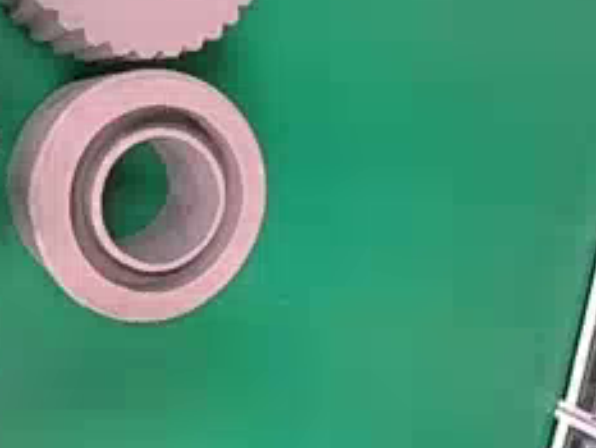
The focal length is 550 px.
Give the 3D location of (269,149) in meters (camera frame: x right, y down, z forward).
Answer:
(-0.016, -0.040, 0.297)

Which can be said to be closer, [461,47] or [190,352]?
[190,352]

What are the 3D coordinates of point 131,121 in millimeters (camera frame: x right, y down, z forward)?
(-62, -38, 201)

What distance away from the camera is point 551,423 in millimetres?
542

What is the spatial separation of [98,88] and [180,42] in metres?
0.036

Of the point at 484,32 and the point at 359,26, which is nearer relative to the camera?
the point at 359,26

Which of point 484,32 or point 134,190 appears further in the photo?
point 484,32

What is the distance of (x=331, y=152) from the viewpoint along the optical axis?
12.74 inches

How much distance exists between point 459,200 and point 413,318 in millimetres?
87

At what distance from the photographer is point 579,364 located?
53.2 centimetres

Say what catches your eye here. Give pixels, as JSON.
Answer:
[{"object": "grooved ring", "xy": [239, 193]}]

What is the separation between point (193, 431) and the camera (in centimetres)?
29.7

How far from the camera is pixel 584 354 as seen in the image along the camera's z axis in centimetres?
52.8

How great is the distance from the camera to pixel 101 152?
0.194 m

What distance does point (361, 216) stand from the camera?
34.7 cm

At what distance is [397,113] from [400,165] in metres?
0.032

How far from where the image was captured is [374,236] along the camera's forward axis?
1.170 feet

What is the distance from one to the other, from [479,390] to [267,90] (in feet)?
1.003
